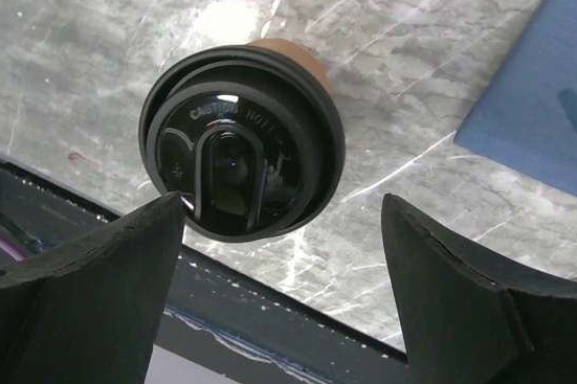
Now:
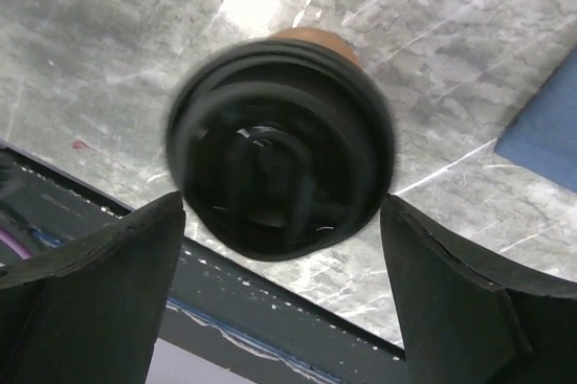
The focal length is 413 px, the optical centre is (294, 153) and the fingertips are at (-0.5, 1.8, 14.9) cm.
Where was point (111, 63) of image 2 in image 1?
[101, 77]
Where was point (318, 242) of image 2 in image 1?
[273, 225]
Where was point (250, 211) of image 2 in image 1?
[215, 199]
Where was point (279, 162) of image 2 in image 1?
[238, 154]
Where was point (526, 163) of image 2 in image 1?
[485, 153]
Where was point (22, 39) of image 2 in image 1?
[20, 59]
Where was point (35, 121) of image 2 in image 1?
[33, 136]
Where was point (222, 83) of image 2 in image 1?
[185, 85]
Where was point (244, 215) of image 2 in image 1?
[210, 202]
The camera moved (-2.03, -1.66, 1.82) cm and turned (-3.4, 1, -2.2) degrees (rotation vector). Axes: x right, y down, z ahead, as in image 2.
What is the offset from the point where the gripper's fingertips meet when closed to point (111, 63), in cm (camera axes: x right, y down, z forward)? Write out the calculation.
In image 1: (101, 77)
Lens distortion: small
Corrected for the turn = (101, 77) rotated by (3.4, -1, 2.2) degrees = (93, 43)
Parallax in y = 43 − 63 = -20 px
Pixels from centre = 43 − 153 = -110 px
Depth = (focal length × move down − pixels from centre × move ahead) / parallax = (413 × (-1.66) − (-110) × 1.82) / (-20) = (-685.58 − (-200.2)) / (-20) = -485.38 / (-20) = 24.3 cm
Right of the camera ≈ -10.9 cm
Down from the camera ≈ -5.4 cm
From the fingertips = (right, down, depth) − fingertips = (-10.9, -5.4, 24.3) − (-0.5, 1.8, 14.9) = (-10.4, -7.2, 9.4) cm
Would the fingertips close on that exact spot? no
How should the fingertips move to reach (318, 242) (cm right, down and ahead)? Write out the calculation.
In image 1: (273, 225)
Lens distortion: small
Corrected for the turn = (273, 225) rotated by (3.4, -1, 2.2) degrees = (264, 199)
Parallax in x = 264 − 318 = -54 px
Pixels from centre = 264 − 294 = -30 px
Depth = (focal length × move right − pixels from centre × move ahead) / parallax = (413 × (-2.03) − (-30) × 1.82) / (-54) = (-838.39 − (-54.6)) / (-54) = -783.79 / (-54) = 14.5 cm
Right of the camera = (x − centre x) × depth / focal length = (318 − 294) × 14.5 / 413 = 0.8 cm
Down from the camera = (y − centre y) × depth / focal length = (242 − 153) × 14.5 / 413 = 3.1 cm
From the fingertips = (right, down, depth) − fingertips = (0.8, 3.1, 14.5) − (-0.5, 1.8, 14.9) = (1.3, 1.3, -0.4) cm
Would the fingertips close on that exact spot? yes
